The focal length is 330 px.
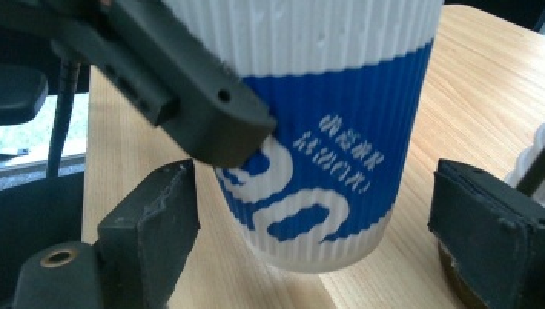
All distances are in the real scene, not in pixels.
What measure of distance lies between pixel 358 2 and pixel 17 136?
4.265 feet

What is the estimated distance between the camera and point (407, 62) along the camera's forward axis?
74 millimetres

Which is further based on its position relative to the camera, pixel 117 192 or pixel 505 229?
pixel 117 192

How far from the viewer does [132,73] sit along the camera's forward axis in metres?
0.07

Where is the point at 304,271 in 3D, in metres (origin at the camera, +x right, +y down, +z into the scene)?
(0.010, 0.037, 0.106)

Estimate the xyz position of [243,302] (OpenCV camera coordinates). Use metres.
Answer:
(-0.013, 0.068, 0.154)

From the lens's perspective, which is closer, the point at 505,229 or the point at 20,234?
the point at 505,229

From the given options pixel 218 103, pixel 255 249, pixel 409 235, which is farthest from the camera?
pixel 409 235

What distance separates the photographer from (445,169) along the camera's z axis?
0.09 metres

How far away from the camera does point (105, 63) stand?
0.233 ft

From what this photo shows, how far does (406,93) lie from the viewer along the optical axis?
0.262 ft

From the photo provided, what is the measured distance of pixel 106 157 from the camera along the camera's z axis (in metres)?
0.23

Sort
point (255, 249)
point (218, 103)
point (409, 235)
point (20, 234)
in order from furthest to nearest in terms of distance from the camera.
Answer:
1. point (20, 234)
2. point (409, 235)
3. point (255, 249)
4. point (218, 103)

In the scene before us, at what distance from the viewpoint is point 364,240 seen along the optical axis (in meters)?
0.10

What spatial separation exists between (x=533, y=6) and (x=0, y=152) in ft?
5.87

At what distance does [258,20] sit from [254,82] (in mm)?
12

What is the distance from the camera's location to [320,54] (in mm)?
66

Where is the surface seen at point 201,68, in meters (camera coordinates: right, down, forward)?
(-0.014, -0.017, 0.066)

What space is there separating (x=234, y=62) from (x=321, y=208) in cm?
4.4

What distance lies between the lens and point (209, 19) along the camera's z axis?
0.217ft

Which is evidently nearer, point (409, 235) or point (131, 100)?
point (131, 100)

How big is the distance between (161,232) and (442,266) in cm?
15.8

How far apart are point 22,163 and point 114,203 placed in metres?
1.00
